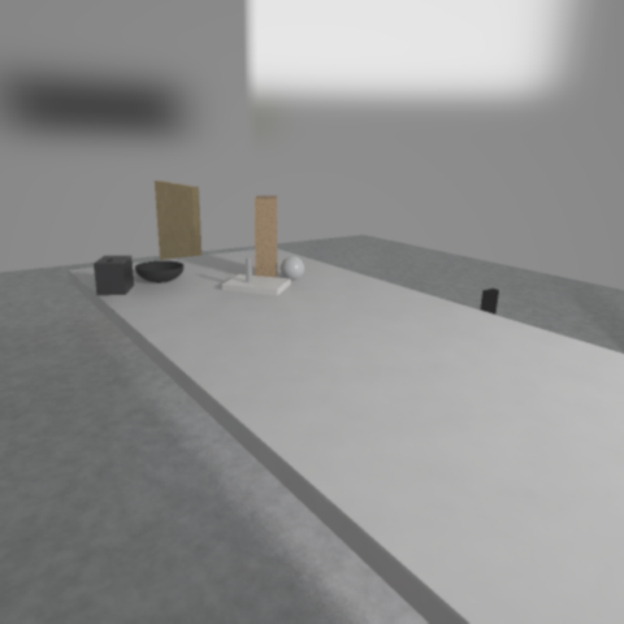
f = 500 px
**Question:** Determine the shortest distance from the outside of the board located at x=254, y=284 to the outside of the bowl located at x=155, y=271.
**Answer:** ~11.5 cm.

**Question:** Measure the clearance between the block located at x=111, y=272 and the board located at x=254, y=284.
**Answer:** ~19.7 cm.

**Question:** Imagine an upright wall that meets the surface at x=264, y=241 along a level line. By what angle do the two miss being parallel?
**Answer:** ~0°.

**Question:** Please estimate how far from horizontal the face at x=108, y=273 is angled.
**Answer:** ~90°.

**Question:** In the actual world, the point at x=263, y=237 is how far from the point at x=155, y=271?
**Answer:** ~25.3 cm.

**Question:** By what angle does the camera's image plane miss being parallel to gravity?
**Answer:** ~18°.

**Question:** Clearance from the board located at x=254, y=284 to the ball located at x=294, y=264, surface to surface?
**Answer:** ~1.7 cm.

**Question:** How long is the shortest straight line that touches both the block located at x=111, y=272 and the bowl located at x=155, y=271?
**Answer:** ~1.1 cm.

